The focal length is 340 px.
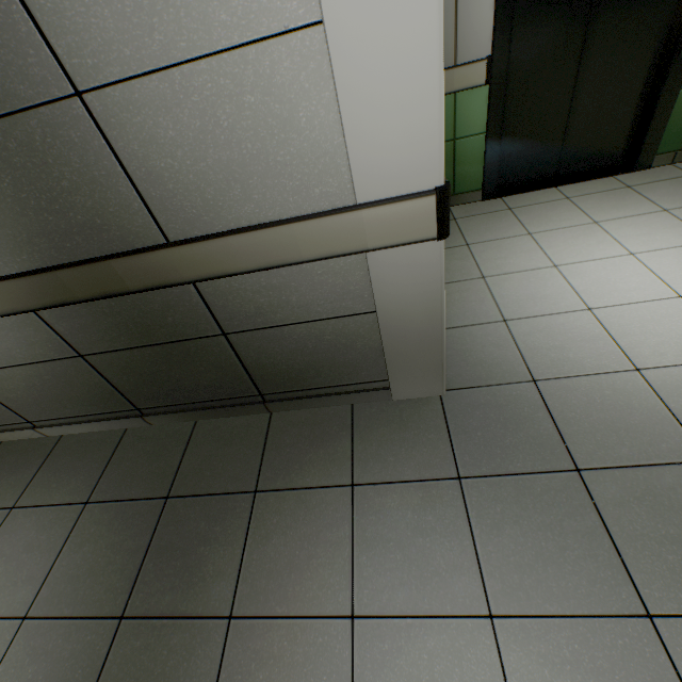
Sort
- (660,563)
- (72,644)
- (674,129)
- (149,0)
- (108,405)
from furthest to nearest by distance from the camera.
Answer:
(674,129)
(108,405)
(72,644)
(660,563)
(149,0)

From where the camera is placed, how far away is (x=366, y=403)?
198 cm

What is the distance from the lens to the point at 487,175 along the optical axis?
10.7 ft

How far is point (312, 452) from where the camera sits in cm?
183

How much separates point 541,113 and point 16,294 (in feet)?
13.0

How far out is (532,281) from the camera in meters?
2.42

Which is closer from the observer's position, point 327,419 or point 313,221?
point 313,221

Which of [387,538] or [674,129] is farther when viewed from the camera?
[674,129]

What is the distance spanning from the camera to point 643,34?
8.70ft

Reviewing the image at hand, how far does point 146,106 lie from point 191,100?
0.46 ft

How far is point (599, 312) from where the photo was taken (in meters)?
2.09

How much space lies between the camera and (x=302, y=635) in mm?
1285

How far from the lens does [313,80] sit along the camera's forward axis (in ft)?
3.16

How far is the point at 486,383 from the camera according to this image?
1.90m

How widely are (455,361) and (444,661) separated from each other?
136 cm

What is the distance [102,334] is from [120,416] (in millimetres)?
757

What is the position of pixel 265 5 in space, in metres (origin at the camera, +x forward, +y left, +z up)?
(0.86, 0.19, 0.85)

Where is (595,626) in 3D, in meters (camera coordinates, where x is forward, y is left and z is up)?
(1.14, -0.85, -0.95)

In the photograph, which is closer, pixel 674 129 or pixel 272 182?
pixel 272 182

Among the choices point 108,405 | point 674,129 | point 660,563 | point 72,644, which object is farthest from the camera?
point 674,129

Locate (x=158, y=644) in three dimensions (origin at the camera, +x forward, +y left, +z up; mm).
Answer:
(1361, 730, -1210)

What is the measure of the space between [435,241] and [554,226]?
221 cm

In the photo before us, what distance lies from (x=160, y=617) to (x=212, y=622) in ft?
0.80
